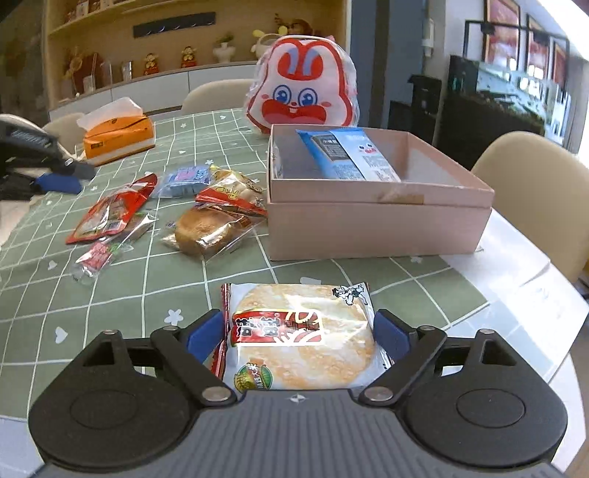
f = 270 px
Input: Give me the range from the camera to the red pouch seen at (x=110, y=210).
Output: approximately 25.7 cm
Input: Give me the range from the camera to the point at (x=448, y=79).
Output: approximately 166.4 cm
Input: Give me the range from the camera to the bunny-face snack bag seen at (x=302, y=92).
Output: approximately 43.4 cm
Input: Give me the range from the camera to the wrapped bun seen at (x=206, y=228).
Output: approximately 22.2 cm
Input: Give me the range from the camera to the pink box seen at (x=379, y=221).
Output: approximately 20.3 cm
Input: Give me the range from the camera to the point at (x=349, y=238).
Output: approximately 21.0 cm
